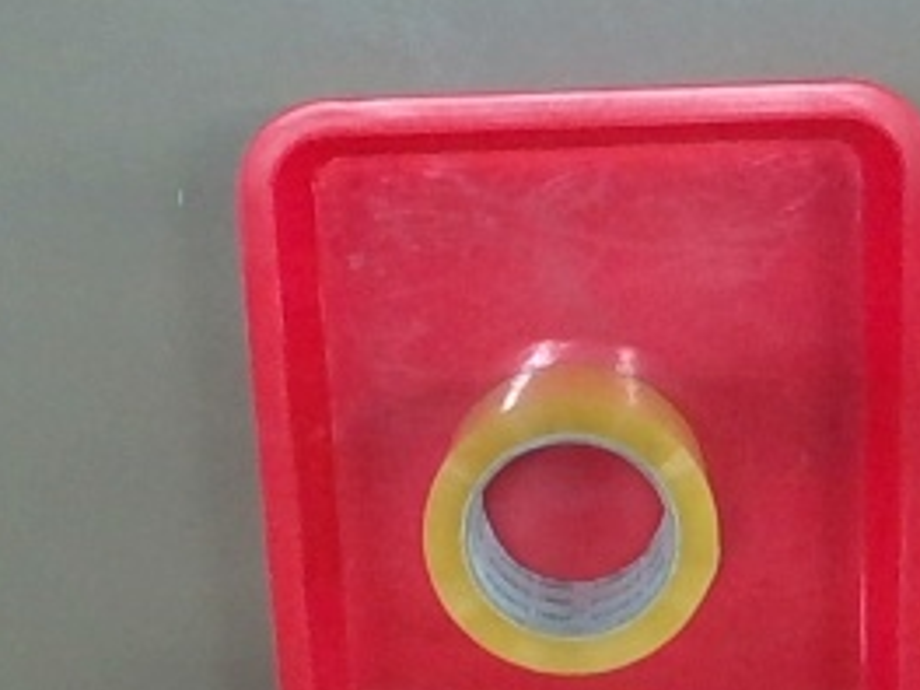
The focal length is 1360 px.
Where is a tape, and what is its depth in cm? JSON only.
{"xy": [550, 625], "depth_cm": 52.9}
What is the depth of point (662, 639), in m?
0.518
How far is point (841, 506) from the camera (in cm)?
56.0
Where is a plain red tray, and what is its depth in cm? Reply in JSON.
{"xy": [736, 232], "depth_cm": 54.0}
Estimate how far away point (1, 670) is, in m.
0.583
